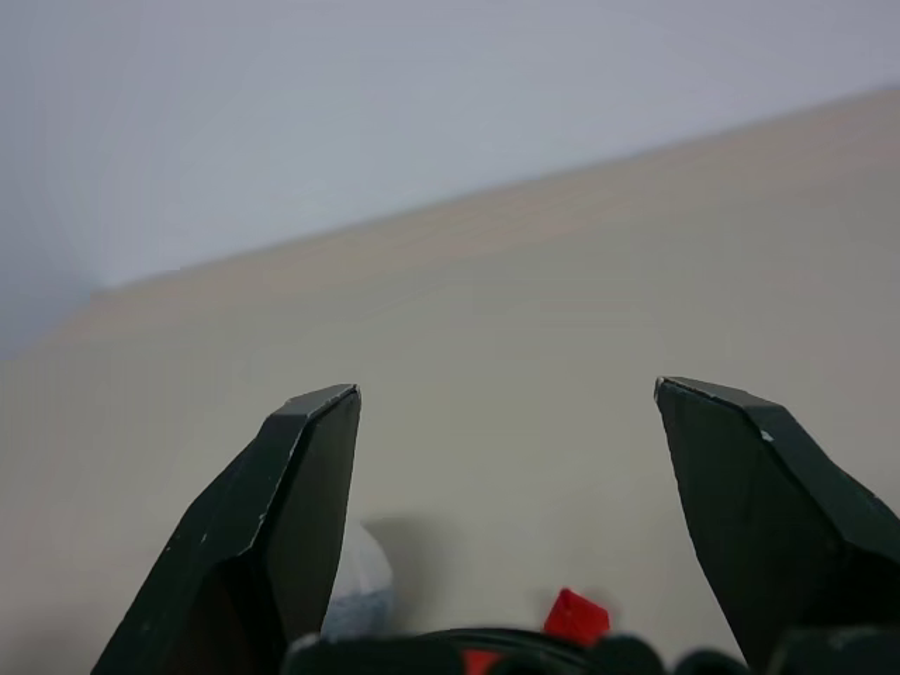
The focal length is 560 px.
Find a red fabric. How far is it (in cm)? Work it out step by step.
Position in the image: (577, 619)
Edges: (570, 639), (590, 600)
Size in pixels = sqrt((590 - 570)^2 + (639 - 600)^2) = 44 px
True size ≈ 1.4 cm
Distance = focal length * true size / size in pixels = 560 * 1.4 / 44 = 17.8 cm
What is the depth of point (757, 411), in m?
0.076
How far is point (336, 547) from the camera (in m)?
0.084
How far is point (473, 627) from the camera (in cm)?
20.5
